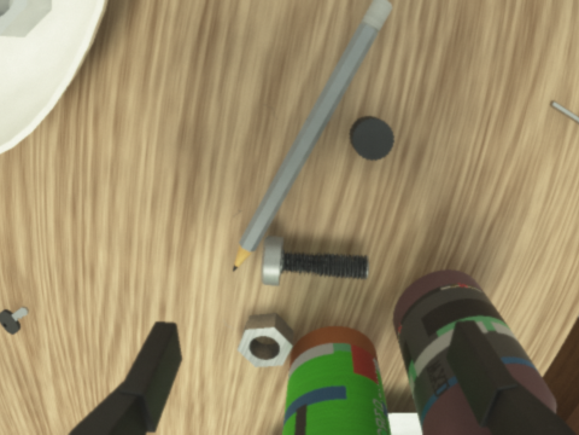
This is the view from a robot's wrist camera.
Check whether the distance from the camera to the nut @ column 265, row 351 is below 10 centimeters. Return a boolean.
False
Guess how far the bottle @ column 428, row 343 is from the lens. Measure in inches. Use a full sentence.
The bottle @ column 428, row 343 has a depth from the camera of 5.8 inches.
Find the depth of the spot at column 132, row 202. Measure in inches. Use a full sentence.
From the lens, the spot at column 132, row 202 is about 7.2 inches away.
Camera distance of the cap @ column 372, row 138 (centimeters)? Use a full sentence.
The range from the camera to the cap @ column 372, row 138 is 15.3 centimeters.
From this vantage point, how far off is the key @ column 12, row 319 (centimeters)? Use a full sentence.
The distance between the lens and the key @ column 12, row 319 is 21.5 centimeters.
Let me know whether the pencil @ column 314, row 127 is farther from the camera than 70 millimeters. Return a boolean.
True
